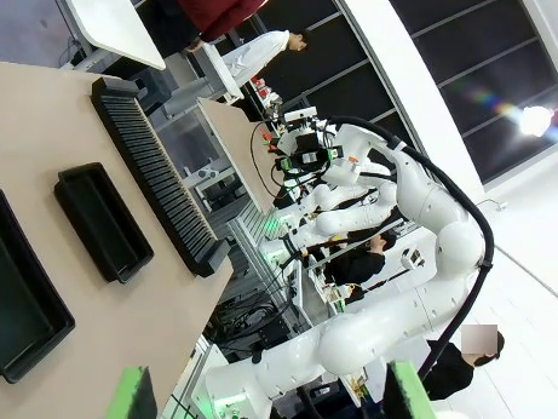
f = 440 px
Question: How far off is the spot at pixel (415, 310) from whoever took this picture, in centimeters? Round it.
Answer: 90 centimeters

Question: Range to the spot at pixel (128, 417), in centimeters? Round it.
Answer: 11 centimeters

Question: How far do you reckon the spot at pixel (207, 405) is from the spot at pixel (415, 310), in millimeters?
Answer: 511 millimeters

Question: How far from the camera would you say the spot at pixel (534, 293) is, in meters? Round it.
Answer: 3.23 meters

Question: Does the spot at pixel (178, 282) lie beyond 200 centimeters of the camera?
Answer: no

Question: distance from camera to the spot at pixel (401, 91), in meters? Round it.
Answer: 4.64 meters

